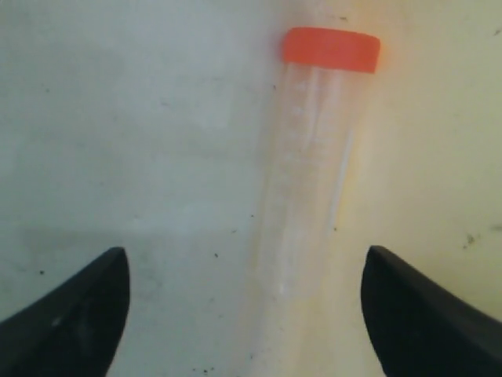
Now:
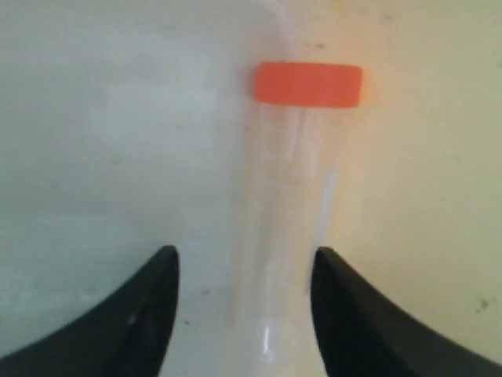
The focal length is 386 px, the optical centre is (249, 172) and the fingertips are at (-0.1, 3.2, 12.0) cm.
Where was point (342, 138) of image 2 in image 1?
[360, 102]
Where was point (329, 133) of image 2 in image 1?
[349, 96]
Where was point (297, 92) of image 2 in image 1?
[325, 53]
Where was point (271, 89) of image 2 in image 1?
[301, 49]
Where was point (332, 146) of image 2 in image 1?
[351, 108]
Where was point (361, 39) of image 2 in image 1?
[382, 15]
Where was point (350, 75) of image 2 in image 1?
[370, 43]
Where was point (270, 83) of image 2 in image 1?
[301, 45]
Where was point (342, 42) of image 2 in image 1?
[364, 17]
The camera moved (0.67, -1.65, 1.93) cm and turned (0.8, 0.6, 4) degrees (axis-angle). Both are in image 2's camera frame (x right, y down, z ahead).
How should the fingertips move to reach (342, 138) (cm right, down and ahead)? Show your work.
In image 1: (360, 102)
Lens distortion: small
Without the rotation = (360, 102) rotated by (-0.8, -0.6, -4) degrees = (350, 100)
Parallax in y = 100 - 138 = -38 px
Pixels from centre = 100 - 172 = -72 px
Depth = (focal length * move down - pixels from centre * move ahead) / parallax = (386 * (-1.65) - (-72) * 1.93) / (-38) = (-636.9 - (-138.96)) / (-38) = -497.94 / (-38) = 13.1 cm
Right of the camera = (x - centre x) * depth / focal length = (342 - 249) * 13.1 / 386 = 3.2 cm
Down from the camera = (y - centre y) * depth / focal length = (138 - 172) * 13.1 / 386 = -1.2 cm
From the fingertips = (right, down, depth) - fingertips = (3.2, -1.2, 13.1) - (-0.1, 3.2, 12.0) = (3.3, -4.4, 1.1) cm
Would closing now pinch that exact spot? no
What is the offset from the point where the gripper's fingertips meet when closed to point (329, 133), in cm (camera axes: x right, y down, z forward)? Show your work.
In image 1: (349, 96)
Lens distortion: small
Without the rotation = (349, 96) rotated by (-0.8, -0.6, -4) degrees = (339, 95)
Parallax in y = 95 - 133 = -38 px
Pixels from centre = 95 - 172 = -77 px
Depth = (focal length * move down - pixels from centre * move ahead) / parallax = (386 * (-1.65) - (-77) * 1.93) / (-38) = (-636.9 - (-148.61)) / (-38) = -488.29 / (-38) = 12.8 cm
Right of the camera = (x - centre x) * depth / focal length = (329 - 249) * 12.8 / 386 = 2.7 cm
Down from the camera = (y - centre y) * depth / focal length = (133 - 172) * 12.8 / 386 = -1.3 cm
From the fingertips = (right, down, depth) - fingertips = (2.7, -1.3, 12.8) - (-0.1, 3.2, 12.0) = (2.8, -4.5, 0.8) cm
Would closing now pinch that exact spot? no
